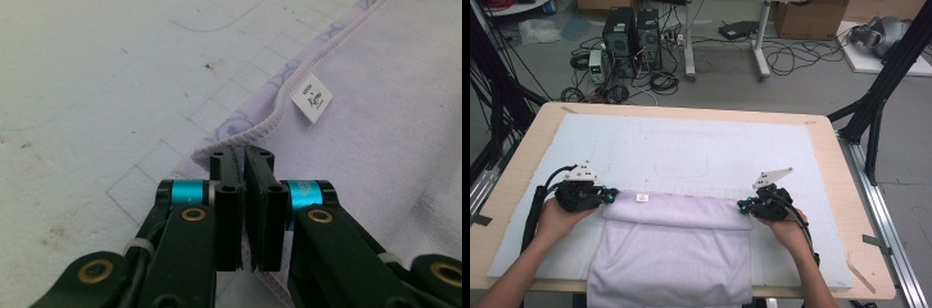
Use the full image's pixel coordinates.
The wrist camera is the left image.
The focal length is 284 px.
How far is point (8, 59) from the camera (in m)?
0.180
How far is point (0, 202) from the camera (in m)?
0.133
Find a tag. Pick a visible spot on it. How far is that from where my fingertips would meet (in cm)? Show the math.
Where the fingertips would meet: at (237, 172), depth ≈ 11.2 cm
Tag: at (312, 100), depth ≈ 16.6 cm
Ahead = object depth - fingertip depth = 16.6 - 11.2 = 5.4 cm
Right of the fingertips ≈ 5.0 cm
Down from the fingertips ≈ -4.0 cm
Straight-line distance = √(ahead² + right² + down²) = √(5.4² + 5.0² + (-4.0)²) = 8.4 cm
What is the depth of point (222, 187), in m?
0.083
